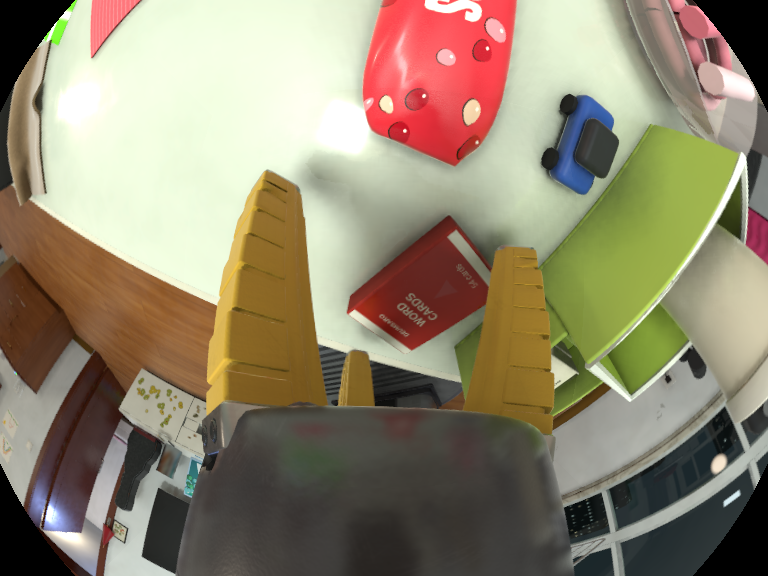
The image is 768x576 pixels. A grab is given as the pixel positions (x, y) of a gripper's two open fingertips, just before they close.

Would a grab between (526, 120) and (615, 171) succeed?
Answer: No

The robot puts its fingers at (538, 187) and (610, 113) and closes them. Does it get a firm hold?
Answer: Yes

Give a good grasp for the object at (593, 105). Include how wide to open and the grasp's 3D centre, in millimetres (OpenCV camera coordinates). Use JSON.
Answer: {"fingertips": [[536, 183], [603, 101]], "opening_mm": 80, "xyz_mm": [112, -88, 103]}

